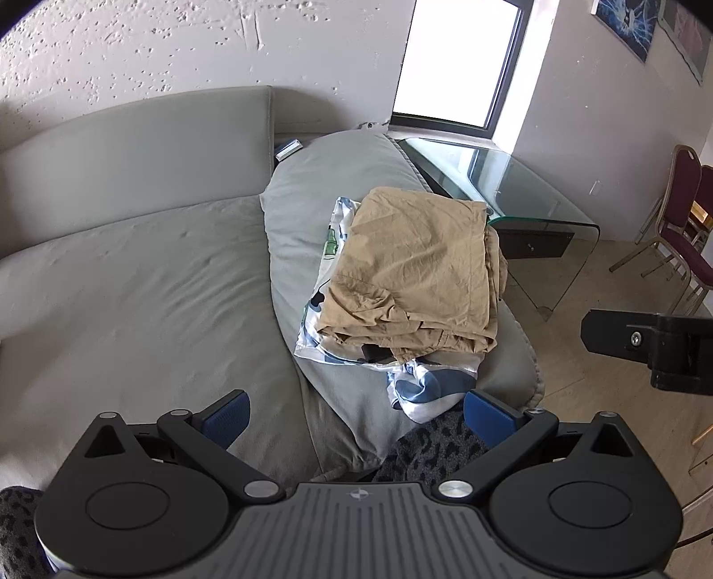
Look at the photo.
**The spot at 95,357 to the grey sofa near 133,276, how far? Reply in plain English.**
About 172 millimeters apart.

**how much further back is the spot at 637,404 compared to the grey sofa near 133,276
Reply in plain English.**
Approximately 445 millimeters.

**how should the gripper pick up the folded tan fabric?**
Pinch through several layers at a folded edge and lift slowly so it doesn't unfold.

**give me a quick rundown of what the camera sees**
A grey sofa fills the left and middle of the view, with folded tan cloth and a blue and white patterned fabric or bag on its arm. Behind it are a glass table, a bright window and some dark red chairs on the right. The gripper's black jaws with blue pads are open along the bottom.

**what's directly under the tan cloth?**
a blue and white patterned fabric or bag

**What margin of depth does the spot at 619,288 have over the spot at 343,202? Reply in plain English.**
That's about 896 millimeters.

